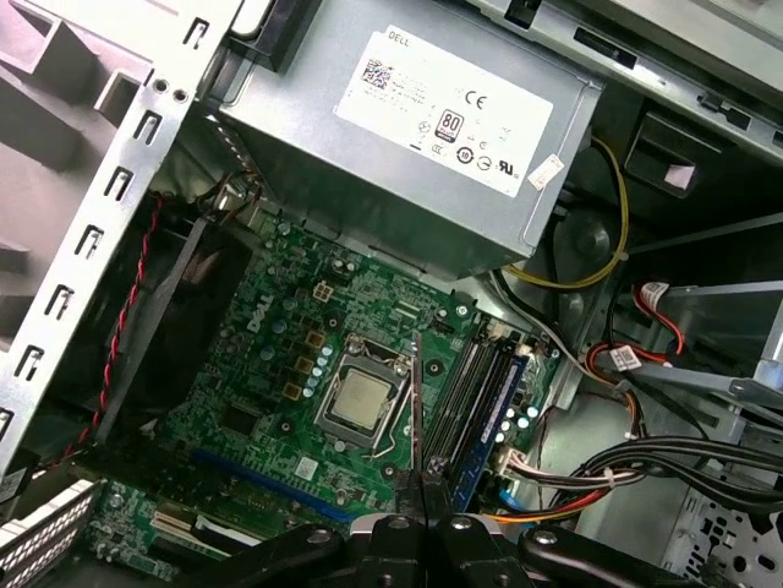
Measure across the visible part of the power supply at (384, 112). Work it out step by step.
Physical size ≈ 11.6 cm
Edges: (286, 70), (558, 188)
Apparent size = √((558 − 286)² + (188 − 70)²) = 296 px
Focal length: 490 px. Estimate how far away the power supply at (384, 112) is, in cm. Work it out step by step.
Distance from the camera = focal length × physical size ÷ apparent size = 490 × 11.6 ÷ 296 = 19.2 cm
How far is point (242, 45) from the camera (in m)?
0.174
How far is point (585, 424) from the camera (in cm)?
35.4
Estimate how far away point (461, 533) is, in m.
0.108
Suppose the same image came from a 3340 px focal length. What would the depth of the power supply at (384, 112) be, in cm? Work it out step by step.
Distance from the camera = focal length × physical size ÷ apparent size = 3340 × 11.6 ÷ 296 = 130.9 cm
